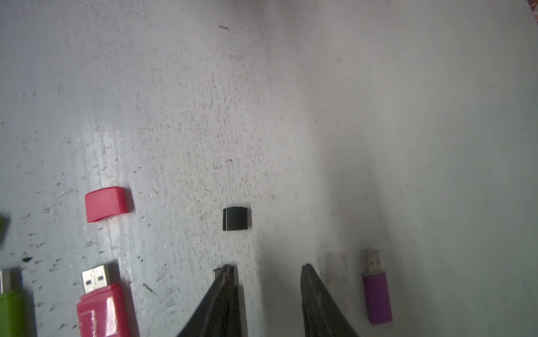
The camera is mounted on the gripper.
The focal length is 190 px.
Question: Euclidean distance, fingertips → the black cap in cm? Roughly is fine. Answer in JSON.
Answer: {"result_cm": 4}

